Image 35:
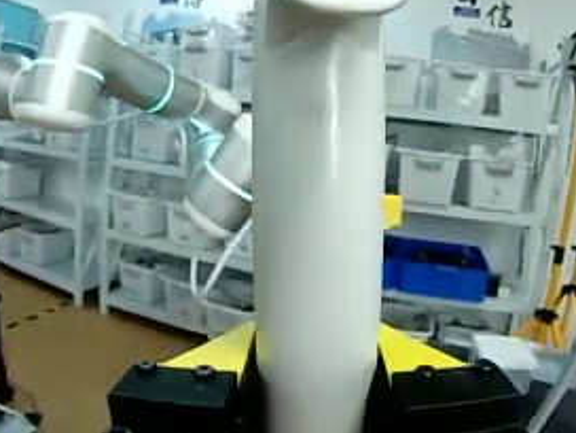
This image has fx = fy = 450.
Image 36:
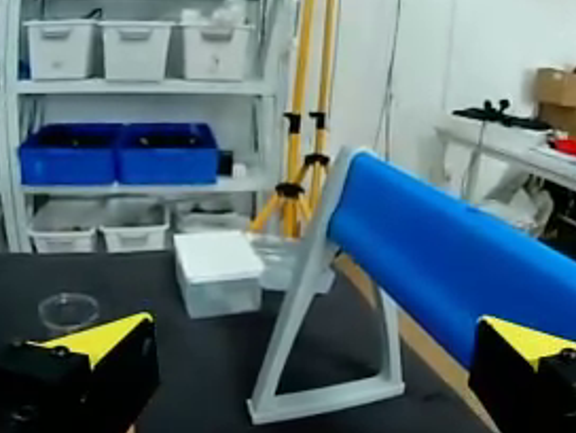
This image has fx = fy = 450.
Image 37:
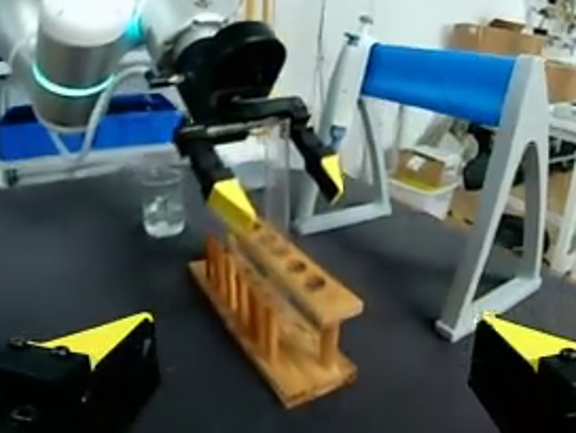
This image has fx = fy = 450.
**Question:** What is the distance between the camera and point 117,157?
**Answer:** 2.3 m

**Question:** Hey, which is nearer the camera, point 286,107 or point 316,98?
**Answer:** Point 286,107

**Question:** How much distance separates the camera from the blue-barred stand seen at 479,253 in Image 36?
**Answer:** 0.2 m

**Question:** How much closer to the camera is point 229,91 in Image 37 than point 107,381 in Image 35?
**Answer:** 1.5 m

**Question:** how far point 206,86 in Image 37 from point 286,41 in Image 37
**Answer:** 2.5 m

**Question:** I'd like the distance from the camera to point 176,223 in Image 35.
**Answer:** 2.4 m

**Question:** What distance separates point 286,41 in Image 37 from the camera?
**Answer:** 2.7 m

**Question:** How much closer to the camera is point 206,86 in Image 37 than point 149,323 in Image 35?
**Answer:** 2.2 m

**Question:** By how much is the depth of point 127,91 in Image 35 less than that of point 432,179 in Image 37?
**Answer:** 1.7 m

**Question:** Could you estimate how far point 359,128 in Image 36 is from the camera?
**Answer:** 2.6 m

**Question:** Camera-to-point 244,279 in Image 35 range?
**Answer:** 2.6 m

